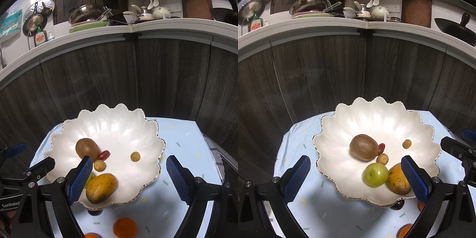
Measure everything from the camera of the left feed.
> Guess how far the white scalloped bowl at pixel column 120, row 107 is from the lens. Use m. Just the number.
0.330
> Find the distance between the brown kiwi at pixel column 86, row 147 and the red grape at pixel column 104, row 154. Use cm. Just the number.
4.7
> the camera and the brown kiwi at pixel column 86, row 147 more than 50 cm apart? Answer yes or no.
No
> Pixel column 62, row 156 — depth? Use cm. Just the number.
26.4
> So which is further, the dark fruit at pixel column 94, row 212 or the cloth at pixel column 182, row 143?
cloth
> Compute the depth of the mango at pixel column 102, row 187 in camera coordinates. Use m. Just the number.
0.174
